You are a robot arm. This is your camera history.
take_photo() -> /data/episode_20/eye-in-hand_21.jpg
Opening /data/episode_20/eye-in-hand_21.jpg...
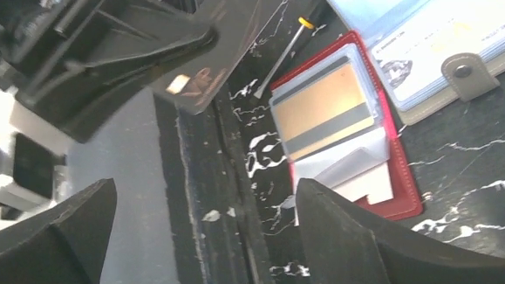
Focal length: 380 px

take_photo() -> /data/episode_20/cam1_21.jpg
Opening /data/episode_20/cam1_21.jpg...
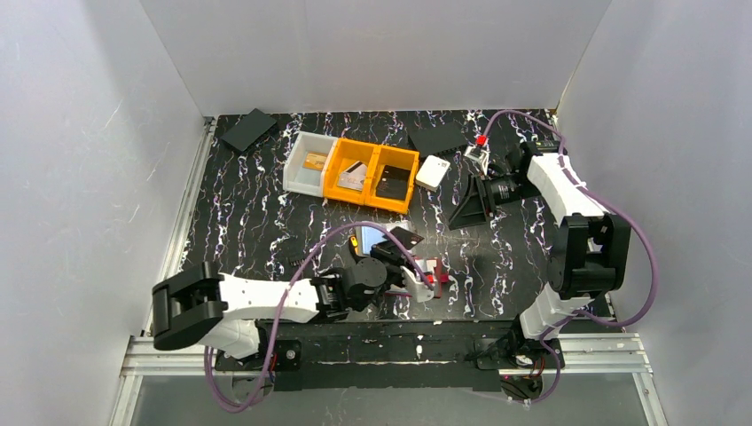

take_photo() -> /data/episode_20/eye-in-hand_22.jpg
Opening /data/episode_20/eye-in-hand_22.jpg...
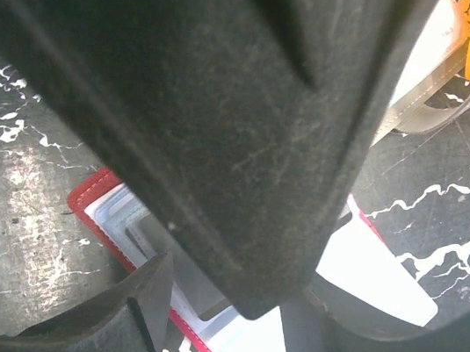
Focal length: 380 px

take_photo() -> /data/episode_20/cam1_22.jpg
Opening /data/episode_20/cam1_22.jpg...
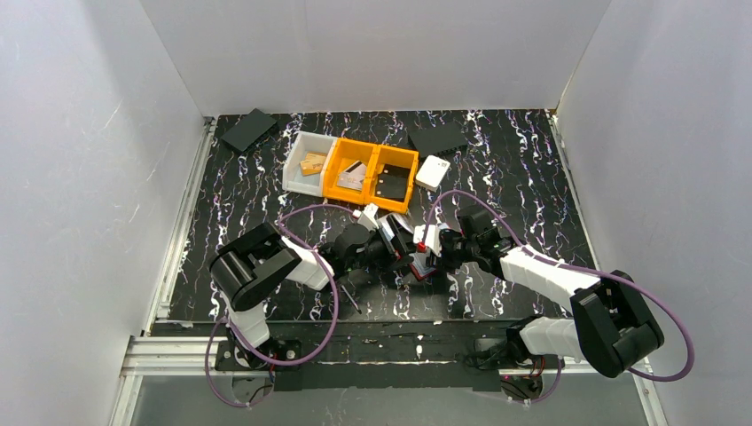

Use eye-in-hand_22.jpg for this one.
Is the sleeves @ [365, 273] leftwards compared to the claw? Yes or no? no
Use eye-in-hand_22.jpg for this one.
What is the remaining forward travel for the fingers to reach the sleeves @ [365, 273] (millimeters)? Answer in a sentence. The forward distance from the fingertips along the gripper's pointing direction to the sleeves @ [365, 273] is 18 millimeters.
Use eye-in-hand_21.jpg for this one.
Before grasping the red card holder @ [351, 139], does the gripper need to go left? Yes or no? no
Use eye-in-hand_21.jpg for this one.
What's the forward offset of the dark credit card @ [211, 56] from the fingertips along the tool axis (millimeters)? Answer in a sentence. The fingertips would draw even with the dark credit card @ [211, 56] after a forward move of 95 millimeters.
